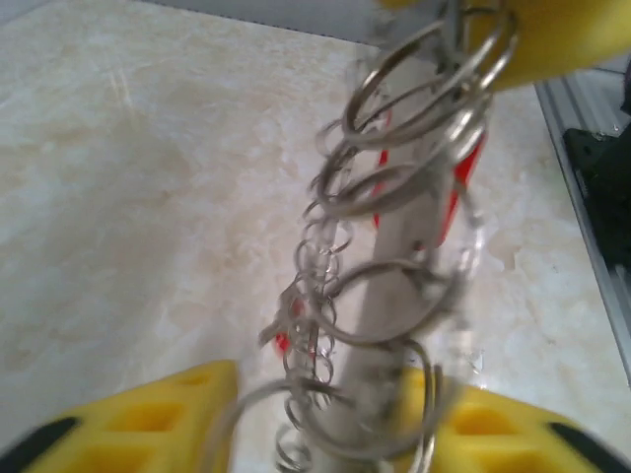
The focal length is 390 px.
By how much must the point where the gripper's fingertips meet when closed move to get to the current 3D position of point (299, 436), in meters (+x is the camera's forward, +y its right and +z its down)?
(0.119, -0.006, 0.074)

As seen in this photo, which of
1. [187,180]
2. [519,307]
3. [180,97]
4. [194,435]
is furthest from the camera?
[180,97]

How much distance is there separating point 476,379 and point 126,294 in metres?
0.237

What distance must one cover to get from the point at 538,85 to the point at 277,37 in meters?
0.370

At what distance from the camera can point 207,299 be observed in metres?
0.265

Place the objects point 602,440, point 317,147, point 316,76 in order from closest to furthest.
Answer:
1. point 602,440
2. point 317,147
3. point 316,76

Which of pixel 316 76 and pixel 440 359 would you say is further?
pixel 316 76

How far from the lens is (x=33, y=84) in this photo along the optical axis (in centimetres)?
42.0

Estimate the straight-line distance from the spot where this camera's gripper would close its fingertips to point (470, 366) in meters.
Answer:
0.193

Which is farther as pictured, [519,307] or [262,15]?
[262,15]

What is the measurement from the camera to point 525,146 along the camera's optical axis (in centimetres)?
42.6

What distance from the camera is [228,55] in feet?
1.652

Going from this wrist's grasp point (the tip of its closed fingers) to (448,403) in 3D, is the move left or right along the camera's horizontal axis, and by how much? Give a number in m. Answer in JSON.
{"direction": "right", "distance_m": 0.025}

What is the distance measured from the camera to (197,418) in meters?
0.065

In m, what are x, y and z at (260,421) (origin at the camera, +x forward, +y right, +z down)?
(0.217, -0.027, 0.102)

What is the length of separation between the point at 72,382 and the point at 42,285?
0.079m

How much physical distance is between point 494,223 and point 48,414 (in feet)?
1.148

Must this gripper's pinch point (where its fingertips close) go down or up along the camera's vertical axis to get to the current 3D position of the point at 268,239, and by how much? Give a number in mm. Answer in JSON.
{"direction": "up", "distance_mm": 34}

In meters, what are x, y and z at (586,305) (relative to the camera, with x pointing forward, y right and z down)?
(0.290, 0.209, 0.050)

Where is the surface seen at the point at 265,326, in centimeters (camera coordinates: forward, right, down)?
(25.6, -2.8, 5.7)

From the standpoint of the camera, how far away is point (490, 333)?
10.51 inches

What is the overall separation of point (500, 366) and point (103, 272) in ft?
0.911

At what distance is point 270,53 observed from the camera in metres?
0.516

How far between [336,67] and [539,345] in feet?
1.326

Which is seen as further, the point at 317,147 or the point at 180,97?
the point at 180,97

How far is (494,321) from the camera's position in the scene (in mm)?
273

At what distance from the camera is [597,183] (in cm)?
37.1
